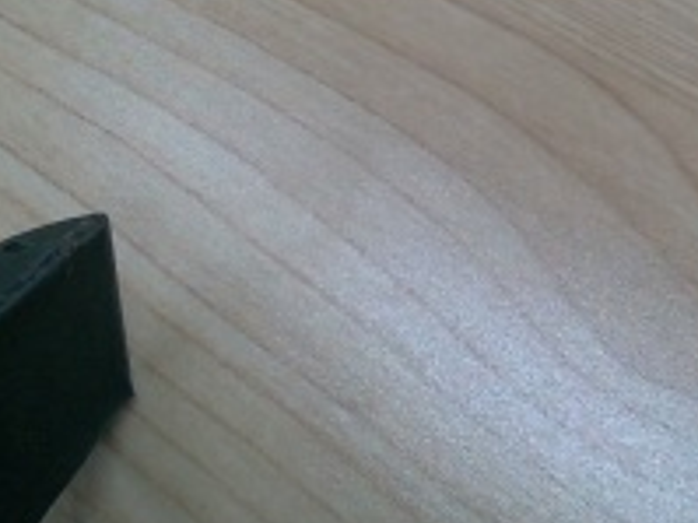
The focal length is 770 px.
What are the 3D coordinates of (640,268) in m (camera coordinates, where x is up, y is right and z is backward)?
(-0.001, 0.039, -0.100)

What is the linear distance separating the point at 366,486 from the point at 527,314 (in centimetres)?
2.9

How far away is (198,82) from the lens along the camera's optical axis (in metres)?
0.12

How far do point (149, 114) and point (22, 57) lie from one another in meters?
0.02

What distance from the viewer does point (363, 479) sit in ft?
0.31

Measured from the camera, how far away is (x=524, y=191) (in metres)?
0.10

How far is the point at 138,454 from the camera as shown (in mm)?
97

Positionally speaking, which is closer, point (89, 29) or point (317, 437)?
point (317, 437)

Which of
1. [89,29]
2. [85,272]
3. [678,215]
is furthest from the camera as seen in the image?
[89,29]

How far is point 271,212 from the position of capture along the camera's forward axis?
10.8cm

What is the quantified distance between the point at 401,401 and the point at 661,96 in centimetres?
5.9

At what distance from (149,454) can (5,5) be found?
7.8 cm

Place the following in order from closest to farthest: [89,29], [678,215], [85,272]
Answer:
[85,272] → [678,215] → [89,29]

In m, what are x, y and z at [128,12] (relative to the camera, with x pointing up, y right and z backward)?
(0.040, -0.035, -0.124)

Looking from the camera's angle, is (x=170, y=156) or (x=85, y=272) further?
(x=170, y=156)

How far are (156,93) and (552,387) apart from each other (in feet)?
0.24

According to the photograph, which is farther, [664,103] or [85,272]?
[664,103]

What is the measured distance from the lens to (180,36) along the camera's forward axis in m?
0.12

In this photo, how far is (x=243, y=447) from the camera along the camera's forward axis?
96 mm

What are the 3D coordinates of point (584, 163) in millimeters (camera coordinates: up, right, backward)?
(14, 34, -106)

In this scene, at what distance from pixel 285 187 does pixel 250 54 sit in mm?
24

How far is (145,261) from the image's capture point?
0.11 metres

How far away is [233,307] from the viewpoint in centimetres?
10.3
